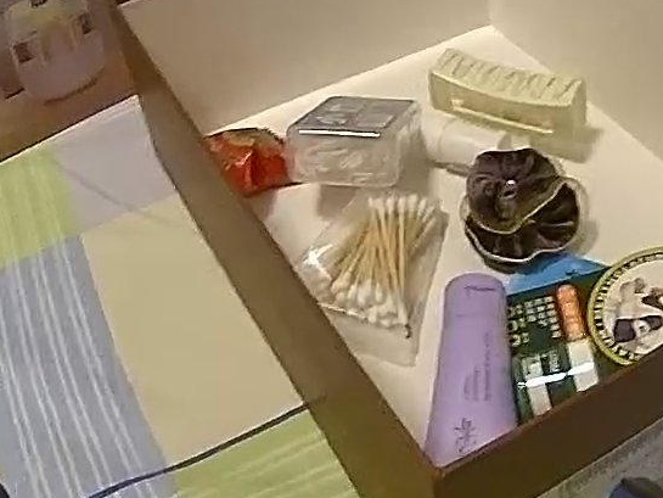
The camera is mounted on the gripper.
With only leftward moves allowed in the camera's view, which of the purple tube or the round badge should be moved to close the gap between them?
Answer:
the round badge
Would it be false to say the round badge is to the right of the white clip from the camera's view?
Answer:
no
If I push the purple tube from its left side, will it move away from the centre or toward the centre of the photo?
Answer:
away from the centre
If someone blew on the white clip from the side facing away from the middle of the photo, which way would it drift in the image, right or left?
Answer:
left
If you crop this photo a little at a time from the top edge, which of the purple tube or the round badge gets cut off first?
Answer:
the round badge
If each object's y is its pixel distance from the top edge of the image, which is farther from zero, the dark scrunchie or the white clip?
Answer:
the dark scrunchie
